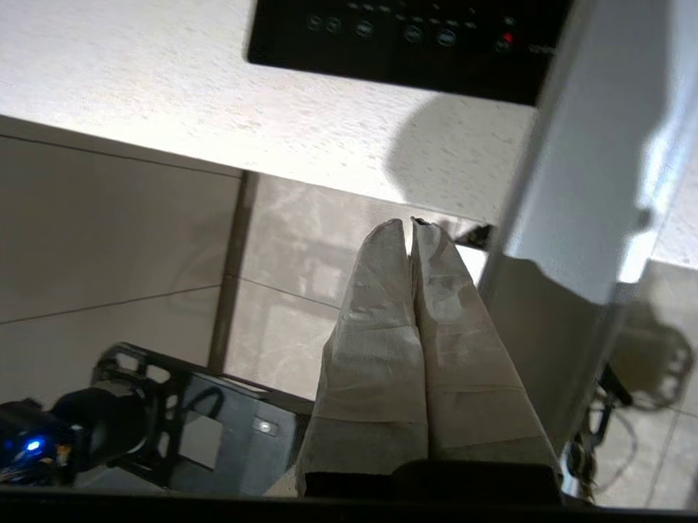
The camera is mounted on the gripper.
Can you tell how far pixel (285, 189) is from the camera? Answer: 130 centimeters from the camera.
What depth does the camera see pixel (162, 387) at? Answer: It's 50 centimeters away.
When you look at this photo, can you tell me which of the two, pixel (39, 62) or pixel (239, 84), is positioned farther away from the camera that took it? Answer: Pixel (39, 62) lies farther out.
Which is nearest the camera out of pixel (261, 108) and pixel (658, 296)? Answer: Pixel (261, 108) is closer.
